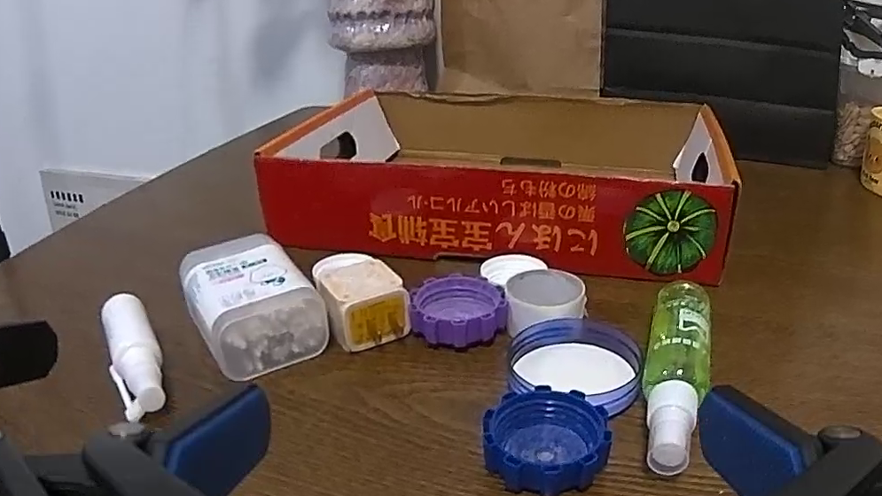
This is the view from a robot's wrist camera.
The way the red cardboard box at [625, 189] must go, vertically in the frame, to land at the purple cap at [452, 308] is down.
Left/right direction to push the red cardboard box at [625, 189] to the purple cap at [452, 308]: left.
